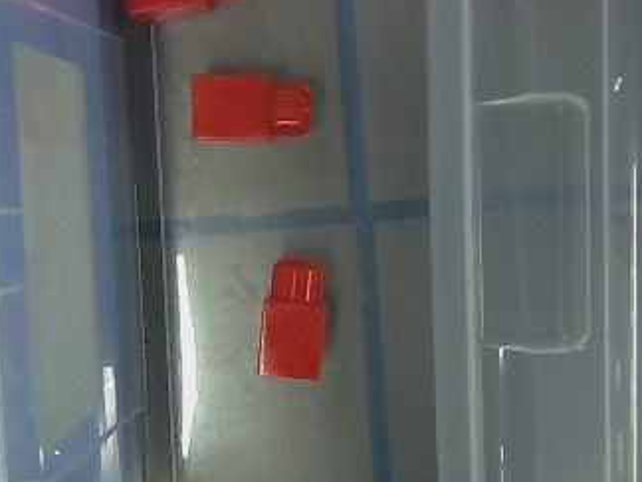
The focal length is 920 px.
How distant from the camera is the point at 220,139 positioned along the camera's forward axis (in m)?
0.438

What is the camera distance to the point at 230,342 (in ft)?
1.570

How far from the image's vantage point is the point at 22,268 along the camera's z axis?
33.0cm

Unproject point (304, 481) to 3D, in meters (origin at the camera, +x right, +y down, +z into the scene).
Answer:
(-0.009, 0.128, 0.484)

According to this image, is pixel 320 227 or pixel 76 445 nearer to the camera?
pixel 76 445

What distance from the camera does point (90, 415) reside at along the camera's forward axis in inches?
15.72

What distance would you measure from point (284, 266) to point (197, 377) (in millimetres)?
80

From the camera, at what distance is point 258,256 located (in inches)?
18.76

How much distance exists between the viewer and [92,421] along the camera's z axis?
15.84 inches

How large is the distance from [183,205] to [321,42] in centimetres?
10.9

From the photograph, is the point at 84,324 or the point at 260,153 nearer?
the point at 84,324

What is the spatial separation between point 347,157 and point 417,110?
42 mm

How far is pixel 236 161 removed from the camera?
0.473 m

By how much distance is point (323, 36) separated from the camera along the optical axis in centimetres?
47.0

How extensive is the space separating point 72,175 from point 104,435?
12.3cm

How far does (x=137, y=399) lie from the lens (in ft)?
1.559

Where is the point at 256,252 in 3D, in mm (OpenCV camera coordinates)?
(-34, 6, 476)

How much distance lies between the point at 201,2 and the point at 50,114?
0.114 metres

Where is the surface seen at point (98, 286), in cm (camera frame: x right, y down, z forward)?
(-10.2, 2.1, 41.6)

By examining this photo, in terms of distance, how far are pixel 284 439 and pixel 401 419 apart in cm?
6.3

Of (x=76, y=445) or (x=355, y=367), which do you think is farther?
(x=355, y=367)
